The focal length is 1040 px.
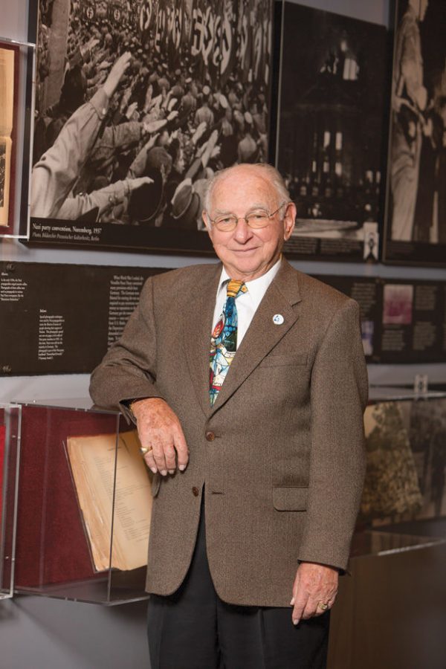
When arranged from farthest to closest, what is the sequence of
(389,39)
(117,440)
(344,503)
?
(389,39), (117,440), (344,503)

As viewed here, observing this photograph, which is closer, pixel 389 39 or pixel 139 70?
pixel 139 70

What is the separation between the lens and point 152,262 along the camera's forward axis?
421cm

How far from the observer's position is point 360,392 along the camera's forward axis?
9.73ft

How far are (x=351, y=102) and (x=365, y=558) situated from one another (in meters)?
2.16

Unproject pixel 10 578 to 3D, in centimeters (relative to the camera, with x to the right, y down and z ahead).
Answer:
(-73, 84, 357)

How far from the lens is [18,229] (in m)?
3.64

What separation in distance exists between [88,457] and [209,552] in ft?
2.68

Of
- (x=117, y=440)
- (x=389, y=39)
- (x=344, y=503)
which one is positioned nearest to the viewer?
(x=344, y=503)

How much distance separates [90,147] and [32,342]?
2.46 feet

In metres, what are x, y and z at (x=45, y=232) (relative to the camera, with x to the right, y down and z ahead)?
(-0.64, -0.37, 3.78)

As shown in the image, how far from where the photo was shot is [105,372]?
3195 millimetres

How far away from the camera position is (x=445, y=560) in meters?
5.42

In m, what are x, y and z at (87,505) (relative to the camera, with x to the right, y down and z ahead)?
(-0.47, 0.59, 3.59)

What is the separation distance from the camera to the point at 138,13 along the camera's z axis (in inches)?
156

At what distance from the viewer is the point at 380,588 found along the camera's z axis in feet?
16.7

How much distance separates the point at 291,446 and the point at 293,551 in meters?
0.30

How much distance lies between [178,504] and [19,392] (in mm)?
1053

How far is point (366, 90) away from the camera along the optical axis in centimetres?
491

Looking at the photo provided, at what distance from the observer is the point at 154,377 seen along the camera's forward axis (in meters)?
3.24

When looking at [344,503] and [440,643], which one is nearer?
[344,503]

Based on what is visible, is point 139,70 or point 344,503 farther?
point 139,70

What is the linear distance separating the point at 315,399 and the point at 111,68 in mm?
1687
